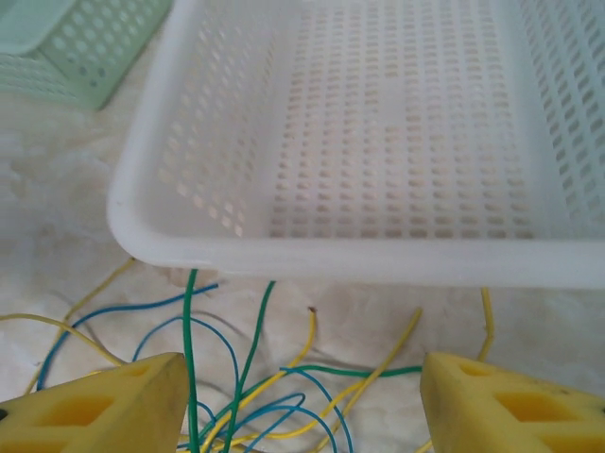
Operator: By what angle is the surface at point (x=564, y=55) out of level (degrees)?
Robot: 77°
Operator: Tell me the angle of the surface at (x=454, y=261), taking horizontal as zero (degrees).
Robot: 3°
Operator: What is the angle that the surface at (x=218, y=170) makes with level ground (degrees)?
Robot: 78°
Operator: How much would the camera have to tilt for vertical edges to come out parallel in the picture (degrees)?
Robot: 63°
